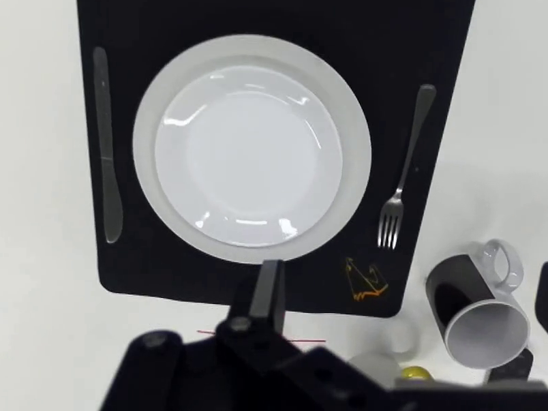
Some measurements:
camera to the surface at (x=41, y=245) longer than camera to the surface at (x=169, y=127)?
Yes.
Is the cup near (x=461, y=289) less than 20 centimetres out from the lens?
No.
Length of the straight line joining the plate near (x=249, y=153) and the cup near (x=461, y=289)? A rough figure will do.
26 centimetres.
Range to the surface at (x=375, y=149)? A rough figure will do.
52 centimetres.
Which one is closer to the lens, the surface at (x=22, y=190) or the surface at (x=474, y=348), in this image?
The surface at (x=474, y=348).
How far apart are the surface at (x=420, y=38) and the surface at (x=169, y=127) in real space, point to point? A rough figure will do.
26 centimetres.
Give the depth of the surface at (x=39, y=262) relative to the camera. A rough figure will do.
61 centimetres.
